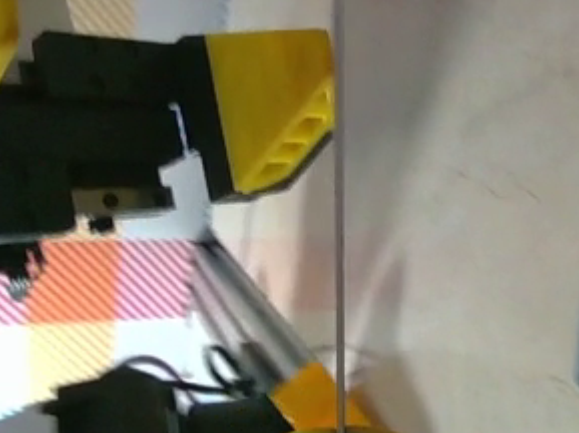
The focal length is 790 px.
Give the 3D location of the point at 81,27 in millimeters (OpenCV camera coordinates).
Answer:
(-198, -181, 751)

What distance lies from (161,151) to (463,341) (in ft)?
0.50

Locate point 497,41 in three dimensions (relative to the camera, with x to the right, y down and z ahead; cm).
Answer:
(8.5, -7.1, 31.2)

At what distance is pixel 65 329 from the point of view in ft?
2.71

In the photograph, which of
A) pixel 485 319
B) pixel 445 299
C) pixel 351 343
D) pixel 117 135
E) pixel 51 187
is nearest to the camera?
pixel 51 187

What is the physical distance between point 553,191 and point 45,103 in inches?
7.04

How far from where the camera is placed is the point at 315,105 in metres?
0.24

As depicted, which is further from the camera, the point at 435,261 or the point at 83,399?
the point at 83,399

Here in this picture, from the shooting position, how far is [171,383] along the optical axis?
528mm

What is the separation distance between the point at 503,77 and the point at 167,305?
23.98 inches

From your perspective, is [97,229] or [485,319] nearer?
[97,229]

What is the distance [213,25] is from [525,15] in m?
0.54

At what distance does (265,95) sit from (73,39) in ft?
0.23

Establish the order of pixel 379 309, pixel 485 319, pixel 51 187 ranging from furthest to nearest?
pixel 379 309 → pixel 485 319 → pixel 51 187

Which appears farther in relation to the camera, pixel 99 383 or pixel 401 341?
pixel 99 383

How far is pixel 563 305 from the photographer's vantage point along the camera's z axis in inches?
10.80

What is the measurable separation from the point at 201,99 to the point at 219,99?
1.0 cm

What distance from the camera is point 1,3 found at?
6.67 inches

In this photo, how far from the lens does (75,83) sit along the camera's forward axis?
0.27 meters

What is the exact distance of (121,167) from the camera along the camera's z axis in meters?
0.28

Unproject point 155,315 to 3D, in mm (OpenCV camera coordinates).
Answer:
(-142, 105, 856)

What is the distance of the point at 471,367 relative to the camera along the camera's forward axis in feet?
1.08

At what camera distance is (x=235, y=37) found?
258 mm
